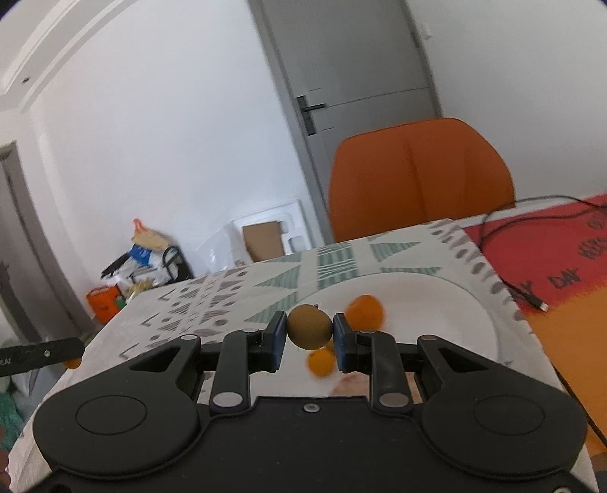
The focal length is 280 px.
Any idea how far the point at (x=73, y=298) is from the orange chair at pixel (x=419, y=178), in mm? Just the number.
2929

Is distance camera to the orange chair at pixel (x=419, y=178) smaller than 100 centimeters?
Yes.

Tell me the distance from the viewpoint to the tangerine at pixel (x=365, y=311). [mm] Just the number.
250

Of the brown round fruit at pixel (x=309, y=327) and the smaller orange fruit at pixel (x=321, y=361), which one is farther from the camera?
smaller orange fruit

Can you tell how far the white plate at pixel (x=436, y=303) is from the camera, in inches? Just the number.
9.6

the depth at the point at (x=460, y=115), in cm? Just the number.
115.9

